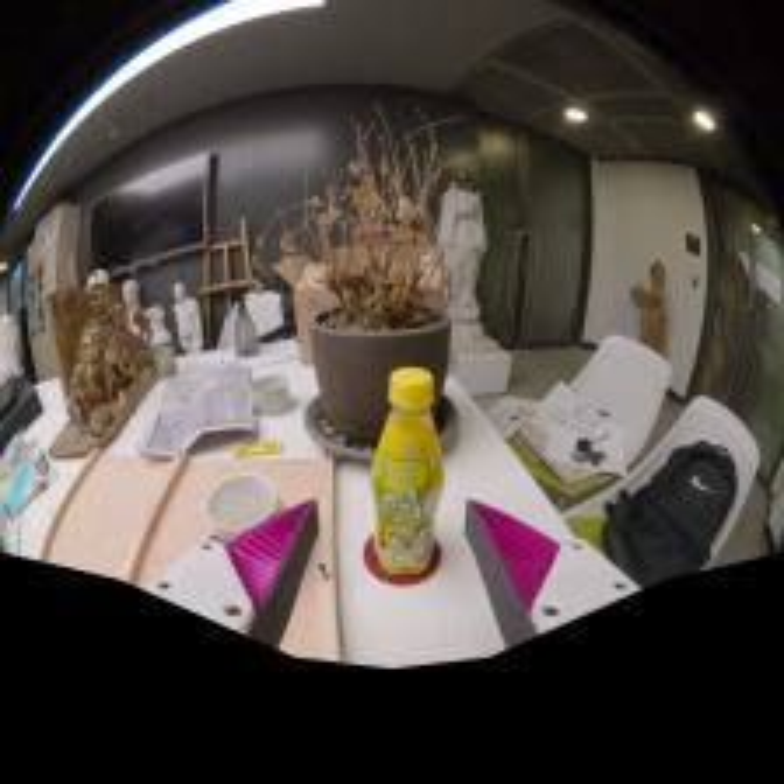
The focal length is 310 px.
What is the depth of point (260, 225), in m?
2.00
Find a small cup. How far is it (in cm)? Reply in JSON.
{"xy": [239, 505], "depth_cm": 30.4}
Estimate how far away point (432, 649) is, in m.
0.21
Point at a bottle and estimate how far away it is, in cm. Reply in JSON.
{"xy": [407, 474], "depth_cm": 22.5}
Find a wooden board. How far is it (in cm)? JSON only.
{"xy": [152, 516], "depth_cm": 30.3}
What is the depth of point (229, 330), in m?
1.67
